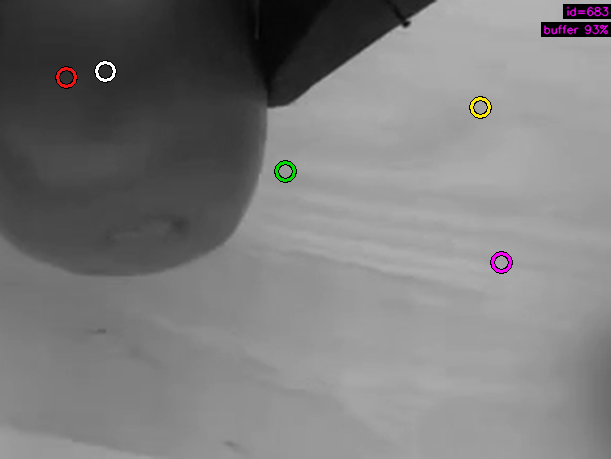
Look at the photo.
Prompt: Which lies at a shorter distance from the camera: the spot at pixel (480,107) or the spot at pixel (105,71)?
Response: the spot at pixel (105,71)

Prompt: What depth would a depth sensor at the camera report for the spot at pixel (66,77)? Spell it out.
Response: eight centimetres

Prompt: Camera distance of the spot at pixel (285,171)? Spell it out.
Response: sixteen centimetres

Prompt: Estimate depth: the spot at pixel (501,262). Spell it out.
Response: seventeen centimetres

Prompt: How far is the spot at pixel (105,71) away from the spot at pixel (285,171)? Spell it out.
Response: eight centimetres

